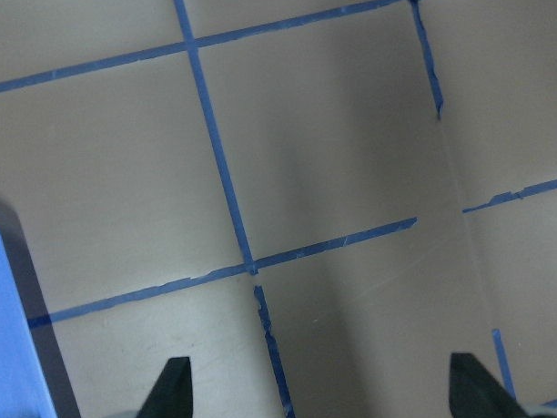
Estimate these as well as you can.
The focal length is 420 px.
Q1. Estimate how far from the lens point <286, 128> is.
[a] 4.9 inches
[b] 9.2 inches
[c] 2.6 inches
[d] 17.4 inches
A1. [d] 17.4 inches

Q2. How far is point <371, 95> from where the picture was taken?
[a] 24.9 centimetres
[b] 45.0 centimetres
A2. [b] 45.0 centimetres

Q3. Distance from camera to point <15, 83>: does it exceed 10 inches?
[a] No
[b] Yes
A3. [b] Yes

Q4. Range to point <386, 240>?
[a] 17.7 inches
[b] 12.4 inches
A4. [a] 17.7 inches

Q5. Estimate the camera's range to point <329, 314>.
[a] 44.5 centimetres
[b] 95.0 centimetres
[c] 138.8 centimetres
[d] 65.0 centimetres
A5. [a] 44.5 centimetres

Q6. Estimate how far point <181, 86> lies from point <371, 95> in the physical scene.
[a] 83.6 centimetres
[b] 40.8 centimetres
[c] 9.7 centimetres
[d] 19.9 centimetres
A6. [d] 19.9 centimetres

